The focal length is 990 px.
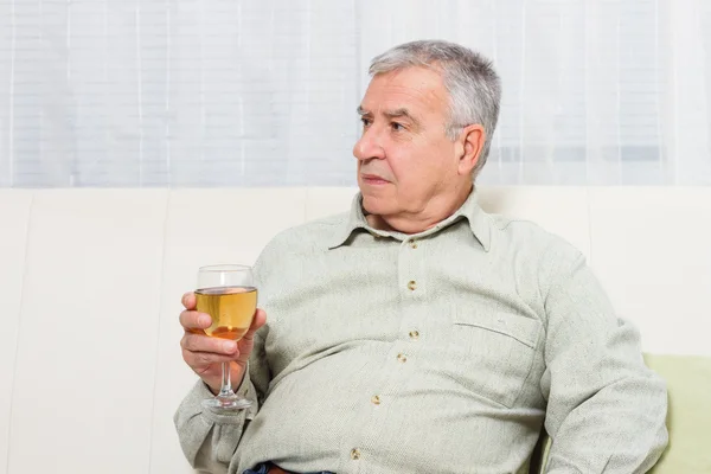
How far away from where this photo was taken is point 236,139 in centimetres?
261

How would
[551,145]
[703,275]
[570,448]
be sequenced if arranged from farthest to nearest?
[551,145] > [703,275] > [570,448]

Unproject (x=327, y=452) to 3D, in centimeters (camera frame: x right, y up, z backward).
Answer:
(-5, -37, -172)

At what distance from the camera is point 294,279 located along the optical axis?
194 cm

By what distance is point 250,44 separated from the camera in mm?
2592

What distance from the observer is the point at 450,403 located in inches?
69.6

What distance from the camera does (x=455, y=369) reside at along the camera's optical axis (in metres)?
1.79

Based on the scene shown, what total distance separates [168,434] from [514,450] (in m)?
0.71

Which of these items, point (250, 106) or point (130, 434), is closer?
point (130, 434)

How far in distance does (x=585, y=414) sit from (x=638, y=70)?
113 centimetres

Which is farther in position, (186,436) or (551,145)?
(551,145)

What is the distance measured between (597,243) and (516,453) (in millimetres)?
507

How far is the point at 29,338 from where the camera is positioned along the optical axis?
6.84ft

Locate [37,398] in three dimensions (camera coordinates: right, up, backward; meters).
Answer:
(-0.66, -0.34, -2.06)

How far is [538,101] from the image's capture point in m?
2.51

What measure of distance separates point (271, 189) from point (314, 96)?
466 mm

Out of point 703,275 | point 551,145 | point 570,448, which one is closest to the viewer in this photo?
point 570,448

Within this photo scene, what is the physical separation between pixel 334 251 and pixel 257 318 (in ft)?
1.28

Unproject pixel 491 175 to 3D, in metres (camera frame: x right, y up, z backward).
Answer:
(0.35, 0.16, -2.51)

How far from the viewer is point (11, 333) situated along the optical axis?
2.09m

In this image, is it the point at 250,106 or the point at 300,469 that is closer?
the point at 300,469

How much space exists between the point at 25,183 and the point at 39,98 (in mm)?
230

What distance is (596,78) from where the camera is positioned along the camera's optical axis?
249 cm
